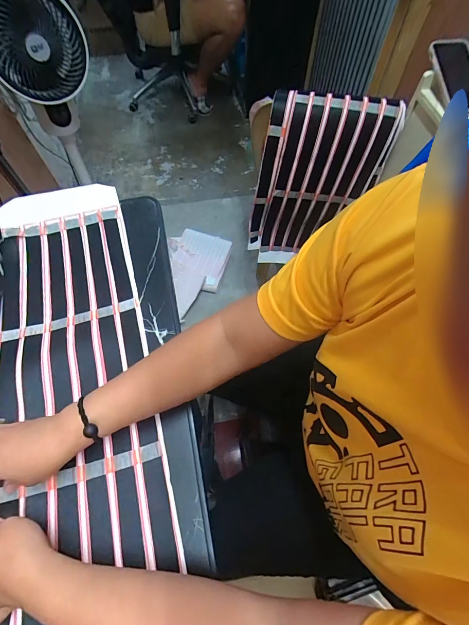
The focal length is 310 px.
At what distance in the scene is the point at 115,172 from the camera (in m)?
1.721

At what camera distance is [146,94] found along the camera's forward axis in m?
2.005

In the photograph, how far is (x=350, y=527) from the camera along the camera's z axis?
11.39 inches

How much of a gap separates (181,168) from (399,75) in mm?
1079

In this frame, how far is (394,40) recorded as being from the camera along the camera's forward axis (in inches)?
46.03

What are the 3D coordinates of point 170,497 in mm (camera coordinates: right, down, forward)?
(-78, 224, 380)

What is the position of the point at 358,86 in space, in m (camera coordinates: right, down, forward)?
(0.531, -0.967, 1.341)

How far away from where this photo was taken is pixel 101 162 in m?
1.720

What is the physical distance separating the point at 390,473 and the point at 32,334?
497 mm

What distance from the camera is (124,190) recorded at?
164.2cm

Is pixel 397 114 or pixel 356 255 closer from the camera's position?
pixel 356 255

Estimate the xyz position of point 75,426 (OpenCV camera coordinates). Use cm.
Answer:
(-17.3, 12.4, 34.1)

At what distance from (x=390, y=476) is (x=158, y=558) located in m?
0.266

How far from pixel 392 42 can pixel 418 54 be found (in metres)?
0.137

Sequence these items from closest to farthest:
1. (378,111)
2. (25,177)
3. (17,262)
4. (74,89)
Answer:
(17,262) → (378,111) → (74,89) → (25,177)

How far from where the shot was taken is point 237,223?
1.540 m

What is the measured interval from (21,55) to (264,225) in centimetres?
75.6

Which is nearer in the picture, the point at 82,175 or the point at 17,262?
the point at 17,262

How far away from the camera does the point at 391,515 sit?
244mm

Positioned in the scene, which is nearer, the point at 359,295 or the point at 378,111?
the point at 359,295

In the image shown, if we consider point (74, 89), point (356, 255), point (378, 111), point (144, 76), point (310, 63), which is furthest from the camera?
point (144, 76)

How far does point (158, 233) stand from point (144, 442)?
362 mm

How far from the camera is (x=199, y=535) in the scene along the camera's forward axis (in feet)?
1.179
